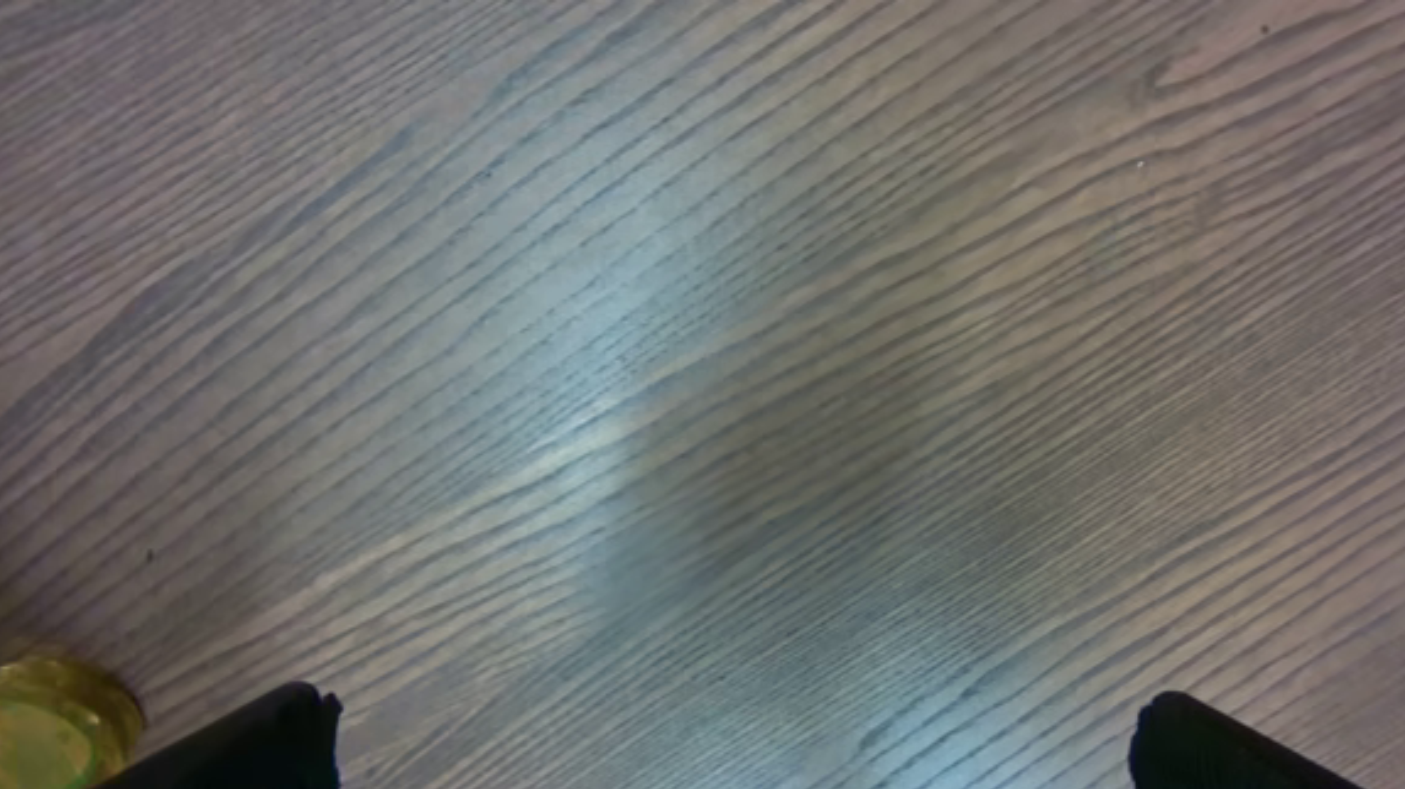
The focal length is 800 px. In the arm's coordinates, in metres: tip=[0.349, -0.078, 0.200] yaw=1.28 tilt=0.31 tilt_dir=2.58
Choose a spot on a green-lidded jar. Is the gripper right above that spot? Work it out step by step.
Green-lidded jar: at (57, 709)
Spot straight below the gripper: (710, 461)
Offset right in the picture ≈ -0.227 m
Offset up in the picture ≈ -0.083 m
Picture right, in the arm's axes = (cos(yaw), sin(yaw)) = (cos(1.28), sin(1.28)) = (0.287, 0.958)
Picture up, in the arm's axes = (-sin(yaw), cos(yaw)) = (-0.958, 0.287)
Move = offset right × picture right + offset up × picture up = -0.227 × (0.287, 0.958) + (-0.083) × (-0.958, 0.287) = (0.014, -0.241) m
Goal = tip + move = (0.349, -0.078) + (0.014, -0.241) = (0.363, -0.319) m
Length of the move = √(0.014² + (-0.241)²) = 0.241 m
Lined up (within 0.02 m)? 0.241 ≥ 0.02, so no
